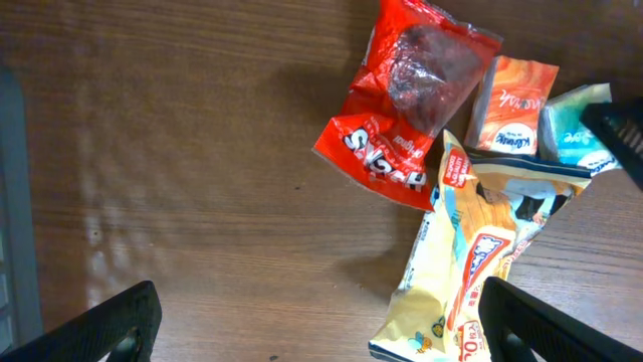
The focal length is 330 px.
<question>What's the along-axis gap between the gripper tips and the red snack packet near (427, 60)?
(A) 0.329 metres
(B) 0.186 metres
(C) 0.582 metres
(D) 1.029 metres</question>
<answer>(B) 0.186 metres</answer>
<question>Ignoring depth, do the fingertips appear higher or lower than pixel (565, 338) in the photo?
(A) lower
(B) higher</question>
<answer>(B) higher</answer>
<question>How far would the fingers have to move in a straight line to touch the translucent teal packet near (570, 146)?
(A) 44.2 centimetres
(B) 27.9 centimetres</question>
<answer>(B) 27.9 centimetres</answer>
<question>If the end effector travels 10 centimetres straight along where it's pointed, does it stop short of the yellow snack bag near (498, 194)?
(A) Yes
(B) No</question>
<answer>(A) Yes</answer>
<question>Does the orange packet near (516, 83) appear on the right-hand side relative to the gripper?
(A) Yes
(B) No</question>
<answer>(A) Yes</answer>
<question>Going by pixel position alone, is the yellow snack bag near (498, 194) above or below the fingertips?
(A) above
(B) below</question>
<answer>(A) above</answer>
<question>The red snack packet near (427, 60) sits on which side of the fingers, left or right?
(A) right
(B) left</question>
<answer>(A) right</answer>
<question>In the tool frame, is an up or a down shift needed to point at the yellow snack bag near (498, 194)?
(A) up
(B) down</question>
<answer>(B) down</answer>
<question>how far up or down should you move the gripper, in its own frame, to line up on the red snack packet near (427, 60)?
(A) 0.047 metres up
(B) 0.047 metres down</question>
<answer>(A) 0.047 metres up</answer>
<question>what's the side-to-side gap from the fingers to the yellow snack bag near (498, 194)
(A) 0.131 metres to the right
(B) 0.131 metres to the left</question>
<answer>(A) 0.131 metres to the right</answer>
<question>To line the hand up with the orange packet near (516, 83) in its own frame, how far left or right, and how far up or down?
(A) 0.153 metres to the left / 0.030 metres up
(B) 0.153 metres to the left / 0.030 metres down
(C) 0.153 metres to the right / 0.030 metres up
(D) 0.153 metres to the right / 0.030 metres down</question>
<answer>(C) 0.153 metres to the right / 0.030 metres up</answer>
